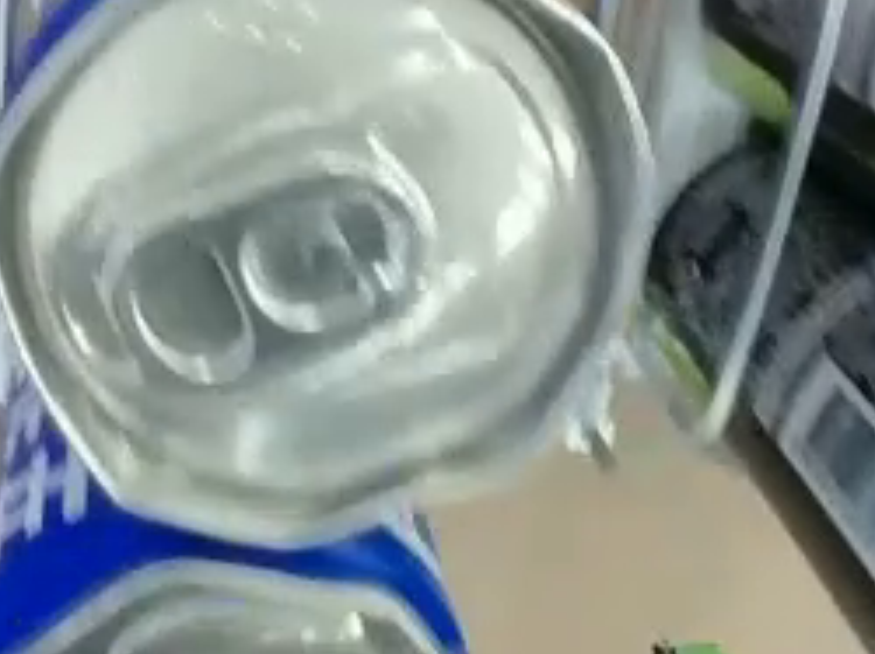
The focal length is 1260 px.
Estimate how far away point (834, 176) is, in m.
0.20
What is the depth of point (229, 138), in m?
0.09
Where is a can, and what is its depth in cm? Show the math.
Pixel: (320, 183)
Edges: (15, 96), (617, 304)
Span in pixels = sqrt((617 - 15)^2 + (304 - 96)^2) = 637 px
Real span: about 4.9 cm
Depth = focal length * real span / span in pixels = 1260 * 4.9 / 637 = 9.7 cm
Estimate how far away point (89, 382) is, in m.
0.10
